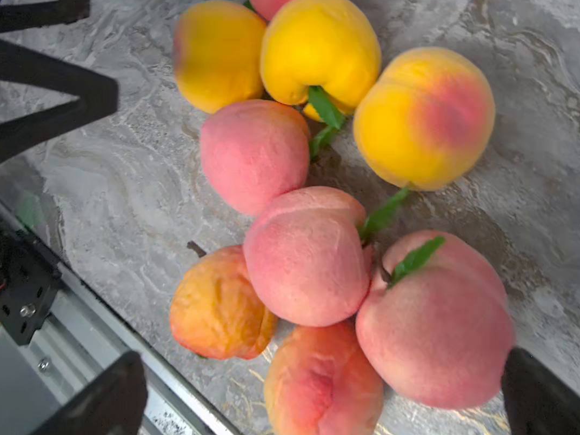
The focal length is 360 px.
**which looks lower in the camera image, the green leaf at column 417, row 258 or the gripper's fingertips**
the gripper's fingertips

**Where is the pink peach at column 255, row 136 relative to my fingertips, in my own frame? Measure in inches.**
1.8 in left / 0.1 in up / 5.7 in forward

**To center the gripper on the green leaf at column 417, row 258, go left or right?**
right

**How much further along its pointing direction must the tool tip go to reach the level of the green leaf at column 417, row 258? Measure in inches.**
approx. 3.3 in

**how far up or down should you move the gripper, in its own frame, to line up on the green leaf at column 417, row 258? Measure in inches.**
1.3 in down

